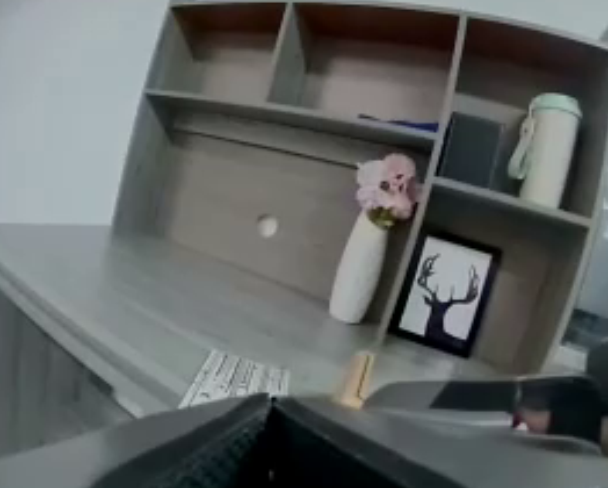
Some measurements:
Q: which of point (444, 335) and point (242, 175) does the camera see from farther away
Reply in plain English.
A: Point (242, 175) is further away.
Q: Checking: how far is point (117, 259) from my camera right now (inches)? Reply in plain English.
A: Point (117, 259) sits about 22.4 inches away.
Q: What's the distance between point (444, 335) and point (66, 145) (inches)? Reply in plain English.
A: Around 52.5 inches, point to point.
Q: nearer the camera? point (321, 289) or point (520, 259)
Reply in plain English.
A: Point (520, 259).
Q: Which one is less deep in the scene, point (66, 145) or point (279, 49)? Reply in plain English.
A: That's point (279, 49).
